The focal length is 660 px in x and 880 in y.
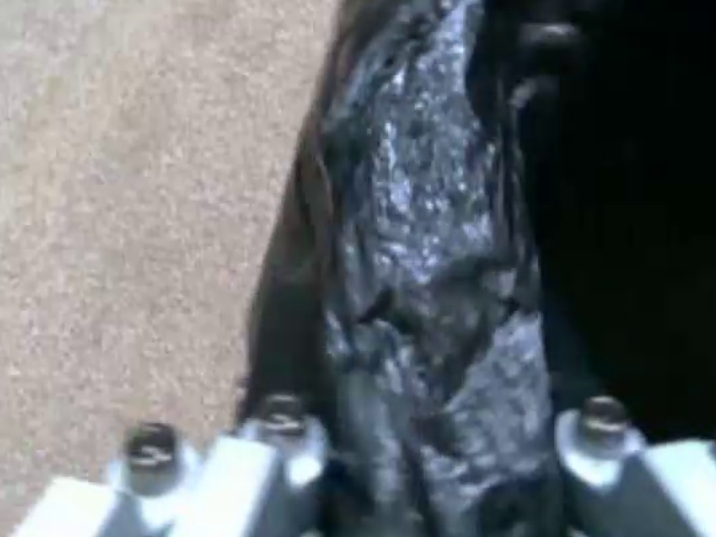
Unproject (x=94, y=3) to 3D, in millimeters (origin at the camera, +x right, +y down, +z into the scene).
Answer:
(-164, -123, 403)

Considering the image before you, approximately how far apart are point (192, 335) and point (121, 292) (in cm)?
4.4

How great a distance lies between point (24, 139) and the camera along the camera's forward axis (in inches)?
14.82

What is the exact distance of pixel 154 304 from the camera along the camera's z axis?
0.36 m

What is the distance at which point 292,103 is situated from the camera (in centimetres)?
38.8

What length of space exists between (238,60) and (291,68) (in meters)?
0.03

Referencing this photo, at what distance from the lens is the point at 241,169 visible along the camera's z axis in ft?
1.24

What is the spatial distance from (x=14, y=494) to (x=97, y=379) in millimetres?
58

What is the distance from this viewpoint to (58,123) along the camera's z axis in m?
0.38

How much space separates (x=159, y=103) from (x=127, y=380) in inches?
4.94

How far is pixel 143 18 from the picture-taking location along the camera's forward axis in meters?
0.40

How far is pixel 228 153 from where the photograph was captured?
0.38m

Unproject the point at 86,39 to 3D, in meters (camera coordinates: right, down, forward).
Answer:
(-0.166, -0.105, 0.396)

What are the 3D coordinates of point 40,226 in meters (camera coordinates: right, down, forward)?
(-0.178, -0.017, 0.363)

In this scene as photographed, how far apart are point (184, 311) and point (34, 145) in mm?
119

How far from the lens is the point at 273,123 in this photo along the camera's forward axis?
0.39m

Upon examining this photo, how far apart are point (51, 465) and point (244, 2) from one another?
23.1 centimetres

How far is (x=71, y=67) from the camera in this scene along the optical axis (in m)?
0.39
